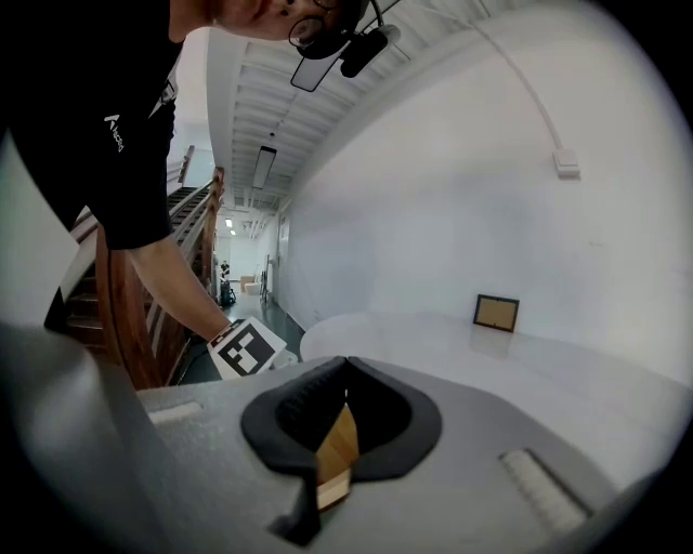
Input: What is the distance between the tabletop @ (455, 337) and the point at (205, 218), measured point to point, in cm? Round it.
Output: The Euclidean distance from the tabletop @ (455, 337) to the point at (205, 218) measures 320cm.
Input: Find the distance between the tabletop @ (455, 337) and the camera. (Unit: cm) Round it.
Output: The tabletop @ (455, 337) has a depth from the camera of 44cm.
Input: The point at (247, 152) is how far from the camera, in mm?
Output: Along the camera's viewing axis, the point at (247, 152) is 2080mm out.
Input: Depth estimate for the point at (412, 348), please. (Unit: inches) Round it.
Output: The estimated depth of the point at (412, 348) from the camera is 15in.
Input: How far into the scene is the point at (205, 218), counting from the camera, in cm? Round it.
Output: In camera coordinates, the point at (205, 218) has a depth of 201cm.
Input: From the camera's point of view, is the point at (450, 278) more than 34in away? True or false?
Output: false
